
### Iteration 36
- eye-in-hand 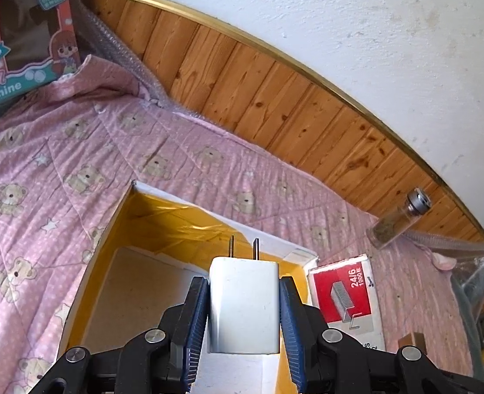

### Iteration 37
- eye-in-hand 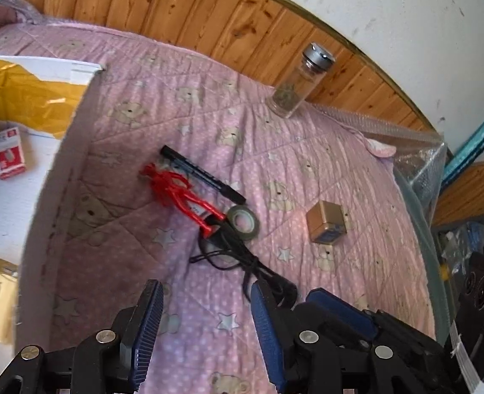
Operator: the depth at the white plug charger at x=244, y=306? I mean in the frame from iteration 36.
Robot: The camera is separated from the white plug charger at x=244, y=306 by 4.1 inches.
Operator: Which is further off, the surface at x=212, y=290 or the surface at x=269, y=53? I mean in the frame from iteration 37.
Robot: Checking the surface at x=212, y=290 against the surface at x=269, y=53, the farther from the camera turns out to be the surface at x=269, y=53.
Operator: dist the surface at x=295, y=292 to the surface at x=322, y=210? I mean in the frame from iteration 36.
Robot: Between the surface at x=295, y=292 and the surface at x=322, y=210, the distance is 20.9 inches.
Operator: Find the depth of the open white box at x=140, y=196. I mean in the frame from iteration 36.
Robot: The z-distance from the camera to the open white box at x=140, y=196 is 9.9 inches.
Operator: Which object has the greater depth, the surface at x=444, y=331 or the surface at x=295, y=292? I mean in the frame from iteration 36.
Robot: Of the surface at x=444, y=331 and the surface at x=295, y=292, the more remote from the camera is the surface at x=444, y=331.
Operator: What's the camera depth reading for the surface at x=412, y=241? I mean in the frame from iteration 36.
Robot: The z-distance from the camera to the surface at x=412, y=241 is 31.1 inches.
